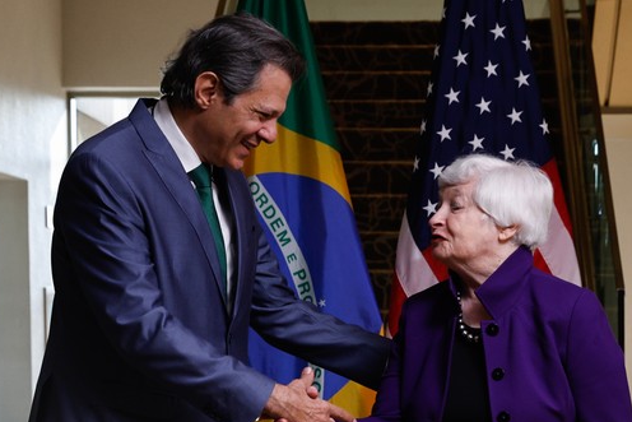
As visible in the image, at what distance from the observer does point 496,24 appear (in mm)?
4283

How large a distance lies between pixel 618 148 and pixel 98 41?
16.3 feet

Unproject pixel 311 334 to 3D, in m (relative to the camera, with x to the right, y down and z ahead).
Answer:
(-0.01, 0.30, 2.91)

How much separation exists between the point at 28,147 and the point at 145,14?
1.67 meters

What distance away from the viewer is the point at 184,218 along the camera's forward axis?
2.38 metres

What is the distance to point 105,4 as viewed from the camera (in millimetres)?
11343

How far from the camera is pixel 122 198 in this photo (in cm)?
231

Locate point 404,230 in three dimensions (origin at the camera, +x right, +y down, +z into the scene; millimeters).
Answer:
(301, 65, 4133)

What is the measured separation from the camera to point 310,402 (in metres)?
2.47

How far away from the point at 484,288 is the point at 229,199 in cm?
56

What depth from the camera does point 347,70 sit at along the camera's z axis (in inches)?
263

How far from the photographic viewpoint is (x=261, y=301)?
290 centimetres

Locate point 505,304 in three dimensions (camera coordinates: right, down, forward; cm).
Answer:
(38, 18, 240)

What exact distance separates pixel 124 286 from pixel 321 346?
778mm

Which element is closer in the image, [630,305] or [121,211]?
[121,211]

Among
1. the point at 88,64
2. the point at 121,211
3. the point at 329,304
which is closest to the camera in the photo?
the point at 121,211

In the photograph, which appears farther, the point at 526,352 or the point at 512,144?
the point at 512,144

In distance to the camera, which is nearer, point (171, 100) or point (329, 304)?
point (171, 100)

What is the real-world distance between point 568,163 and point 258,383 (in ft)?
10.8

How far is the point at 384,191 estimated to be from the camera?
5936 mm

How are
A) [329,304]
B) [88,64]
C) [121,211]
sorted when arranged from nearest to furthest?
[121,211]
[329,304]
[88,64]

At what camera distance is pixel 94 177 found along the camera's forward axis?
232cm

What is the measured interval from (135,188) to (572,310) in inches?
34.5
